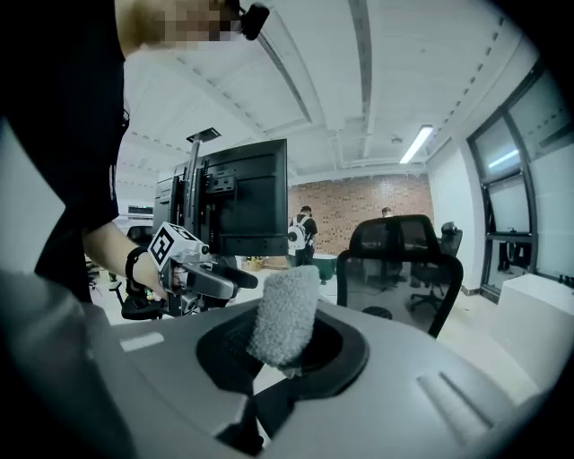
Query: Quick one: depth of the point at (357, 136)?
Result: 207.0 cm
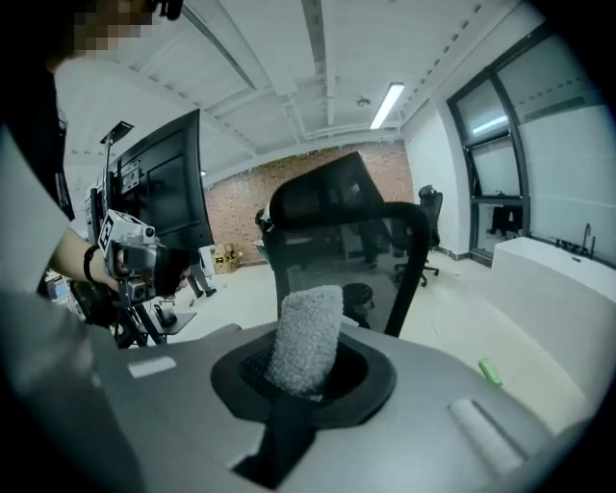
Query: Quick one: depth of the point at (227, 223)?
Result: 361.2 cm
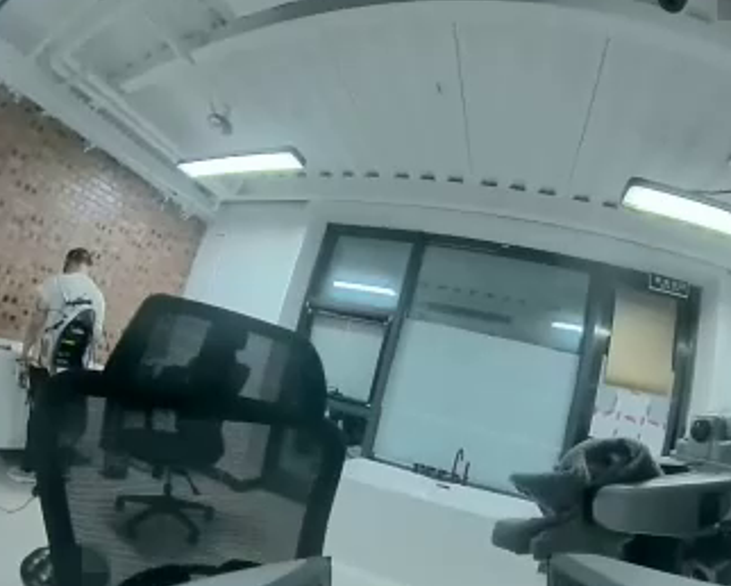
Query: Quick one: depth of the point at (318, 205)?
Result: 351.0 cm
